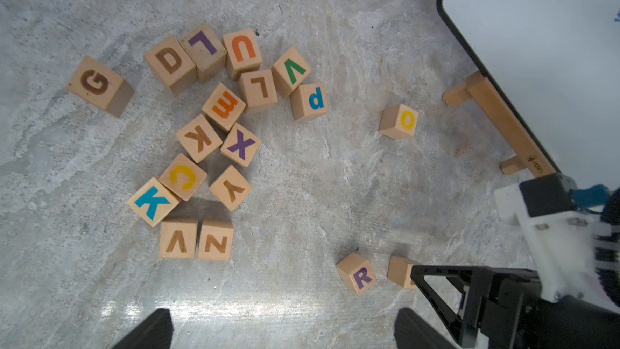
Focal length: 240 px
Trimming one side off the image so that the white board at (535,21) stays in, which side goes, the right or left?
Answer: left
If this photo were mirrored side-to-side, on which side of centre would the light-wood letter block at (153,201) be: left or right?
Answer: right
Which side edge of the image, left or right, would the wooden block at (94,83) reach first if pushed sideways along the shortest route out?
Answer: left
To centre the wooden block at (94,83), which direction would be productive to pan, left or right?
Answer: left
